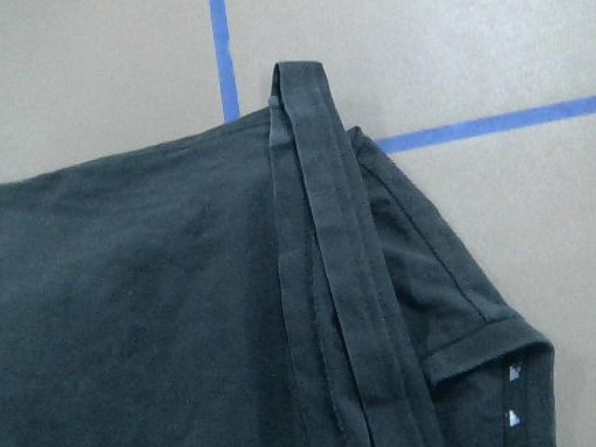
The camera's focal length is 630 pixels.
pixel (x=279, y=153) distance to camera: 34.7 cm
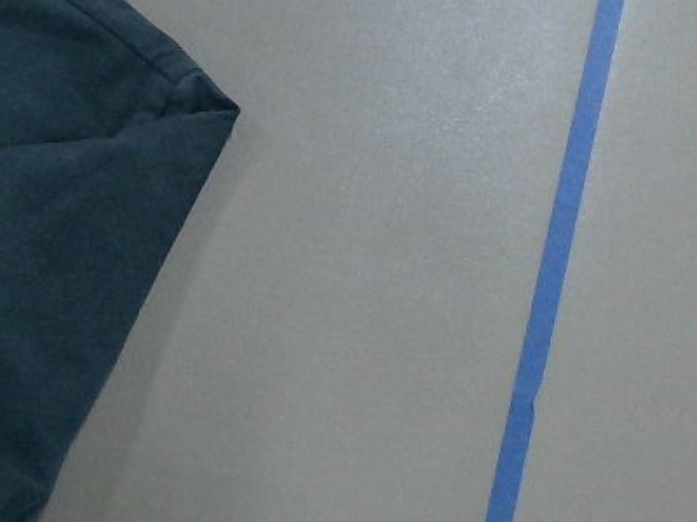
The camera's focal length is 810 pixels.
pixel (x=487, y=166) distance to camera: 31.3 cm
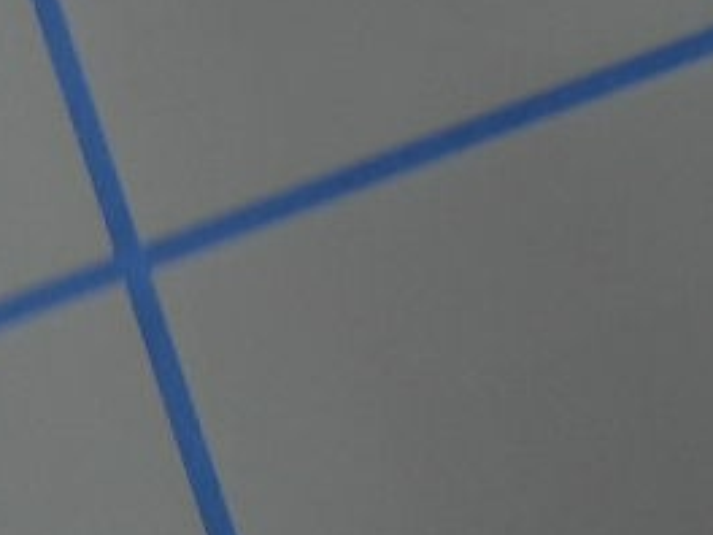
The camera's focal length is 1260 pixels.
pixel (x=676, y=55) distance to camera: 45.9 cm
